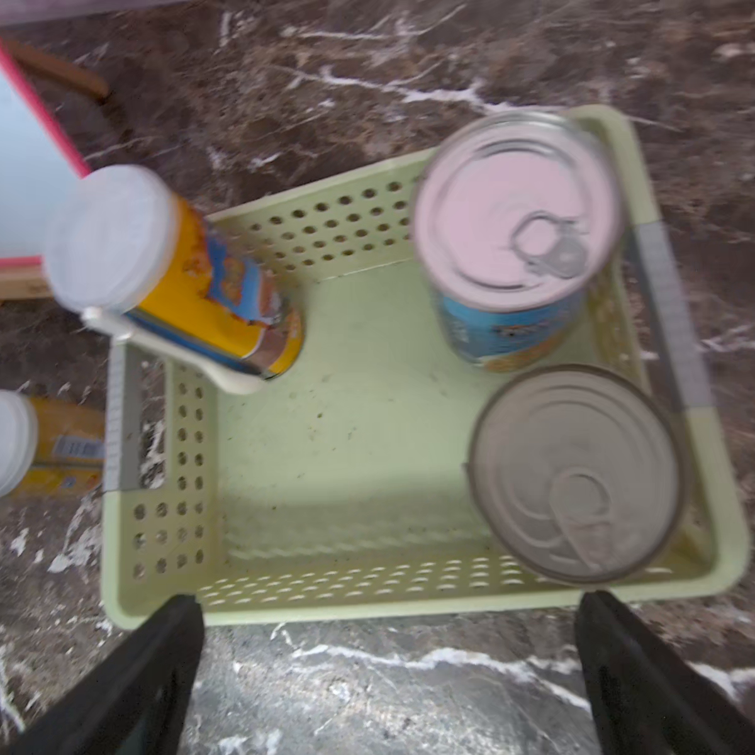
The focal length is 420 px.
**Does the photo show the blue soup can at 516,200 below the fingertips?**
No

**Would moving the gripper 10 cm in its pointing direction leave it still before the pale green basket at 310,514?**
Yes

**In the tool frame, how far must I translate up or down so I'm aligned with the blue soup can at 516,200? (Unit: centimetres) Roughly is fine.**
up by 7

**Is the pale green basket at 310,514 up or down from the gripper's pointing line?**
down

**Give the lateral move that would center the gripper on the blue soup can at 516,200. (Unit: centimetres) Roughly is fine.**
right by 6

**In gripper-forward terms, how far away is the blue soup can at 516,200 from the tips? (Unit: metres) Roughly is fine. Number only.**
0.13

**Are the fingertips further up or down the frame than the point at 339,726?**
Up

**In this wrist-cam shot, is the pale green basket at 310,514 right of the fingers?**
No

